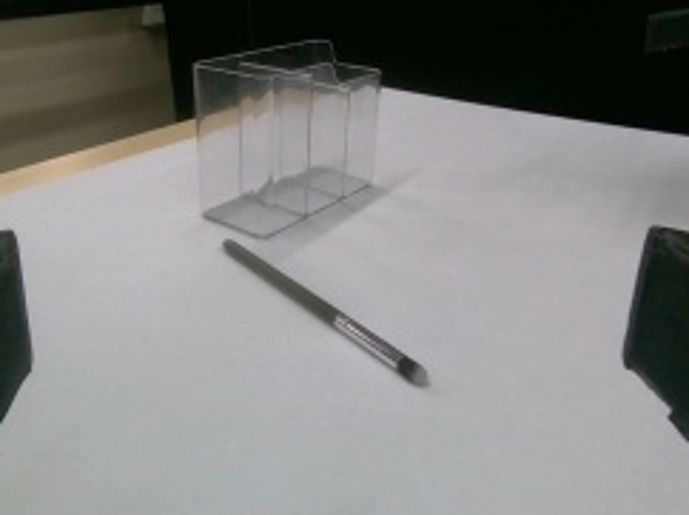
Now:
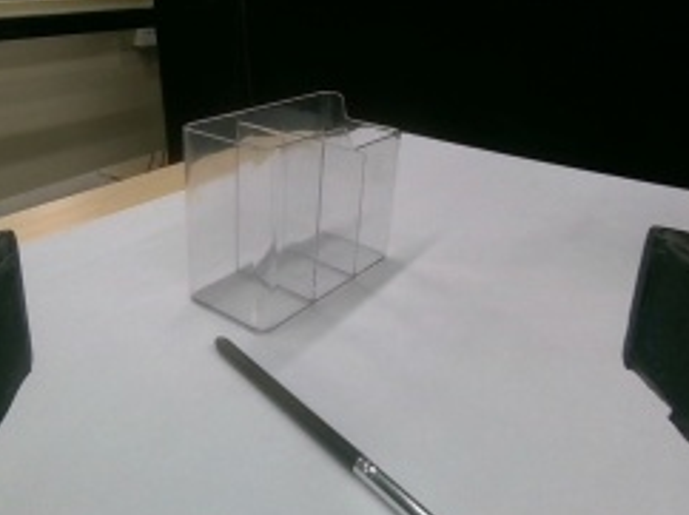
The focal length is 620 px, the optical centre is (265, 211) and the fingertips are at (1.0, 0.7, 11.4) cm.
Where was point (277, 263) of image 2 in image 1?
[275, 190]
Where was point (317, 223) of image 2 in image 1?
[309, 157]
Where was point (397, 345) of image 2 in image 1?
[377, 246]
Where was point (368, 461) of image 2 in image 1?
[346, 317]
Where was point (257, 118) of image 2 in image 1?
[257, 59]
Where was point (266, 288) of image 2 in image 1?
[265, 207]
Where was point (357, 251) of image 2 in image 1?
[345, 181]
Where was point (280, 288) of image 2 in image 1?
[278, 207]
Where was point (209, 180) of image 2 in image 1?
[215, 112]
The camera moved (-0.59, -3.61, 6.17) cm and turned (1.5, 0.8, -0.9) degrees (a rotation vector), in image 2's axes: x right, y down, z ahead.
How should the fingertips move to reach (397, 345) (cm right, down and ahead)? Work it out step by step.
In image 1: (377, 246)
Lens distortion: small
Corrected for the turn = (377, 246) rotated by (-1.5, -0.8, 0.9) degrees = (368, 264)
Parallax in y = 264 − 345 = -81 px
Pixels from centre = 264 − 211 = 53 px
Depth = (focal length × move down − pixels from centre × move ahead) ÷ parallax = (620 × (-3.61) − 53 × 6.17) ÷ (-81) = (-2238.2 − 327.01) ÷ (-81) = -2565.21 ÷ (-81) = 31.7 cm
Right of the camera = (x − centre x) × depth ÷ focal length = (397 − 265) × 31.7 ÷ 620 = 6.7 cm
Down from the camera = (y − centre y) × depth ÷ focal length = (345 − 211) × 31.7 ÷ 620 = 6.9 cm
From the fingertips = (right, down, depth) − fingertips = (6.7, 6.9, 31.7) − (1.0, 0.7, 11.4) = (5.7, 6.2, 20.3) cm
Between the fingers? no
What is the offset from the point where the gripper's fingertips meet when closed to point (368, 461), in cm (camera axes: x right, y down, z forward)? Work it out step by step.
In image 1: (346, 317)
Lens distortion: small
Corrected for the turn = (346, 317) rotated by (-1.5, -0.8, 0.9) degrees = (336, 335)
Parallax in y = 335 − 461 = -126 px
Pixels from centre = 335 − 211 = 124 px
Depth = (focal length × move down − pixels from centre × move ahead) ÷ parallax = (620 × (-3.61) − 124 × 6.17) ÷ (-126) = (-2238.2 − 765.08) ÷ (-126) = -3003.28 ÷ (-126) = 23.8 cm
Right of the camera = (x − centre x) × depth ÷ focal length = (368 − 265) × 23.8 ÷ 620 = 4.0 cm
Down from the camera = (y − centre y) × depth ÷ focal length = (461 − 211) × 23.8 ÷ 620 = 9.6 cm
From the fingertips = (right, down, depth) − fingertips = (4.0, 9.6, 23.8) − (1.0, 0.7, 11.4) = (3.0, 8.9, 12.4) cm
Between the fingers? no
